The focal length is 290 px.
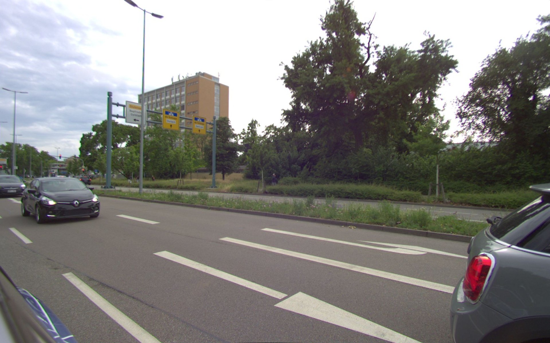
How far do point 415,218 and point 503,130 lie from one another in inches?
706

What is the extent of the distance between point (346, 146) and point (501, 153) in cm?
1846

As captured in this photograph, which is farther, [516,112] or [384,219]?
[516,112]

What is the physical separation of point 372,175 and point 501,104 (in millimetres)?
10587

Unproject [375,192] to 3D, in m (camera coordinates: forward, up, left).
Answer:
(18.31, -1.39, -6.69)

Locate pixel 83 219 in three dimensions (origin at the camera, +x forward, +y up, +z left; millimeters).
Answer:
(9804, -1644, 6416)

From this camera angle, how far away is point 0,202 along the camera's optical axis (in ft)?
55.6

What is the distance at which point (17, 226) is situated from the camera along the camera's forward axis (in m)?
8.72

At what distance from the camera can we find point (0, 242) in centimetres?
648

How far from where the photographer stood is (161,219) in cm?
955

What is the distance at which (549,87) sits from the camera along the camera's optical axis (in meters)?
21.7

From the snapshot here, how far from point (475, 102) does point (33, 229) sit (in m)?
26.8

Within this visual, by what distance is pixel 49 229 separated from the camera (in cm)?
820

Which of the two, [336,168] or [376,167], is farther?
[336,168]

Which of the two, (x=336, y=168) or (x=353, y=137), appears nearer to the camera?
(x=336, y=168)

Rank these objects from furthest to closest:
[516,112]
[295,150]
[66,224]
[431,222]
[295,150], [516,112], [66,224], [431,222]

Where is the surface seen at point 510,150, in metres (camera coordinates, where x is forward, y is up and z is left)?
(20.86, 1.46, -17.51)

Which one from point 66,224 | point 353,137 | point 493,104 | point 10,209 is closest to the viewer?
point 66,224

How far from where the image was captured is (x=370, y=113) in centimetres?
2766

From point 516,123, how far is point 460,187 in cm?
609

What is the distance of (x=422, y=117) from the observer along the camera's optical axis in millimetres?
42356

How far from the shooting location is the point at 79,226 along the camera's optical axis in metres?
8.40

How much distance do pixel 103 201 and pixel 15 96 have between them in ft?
111
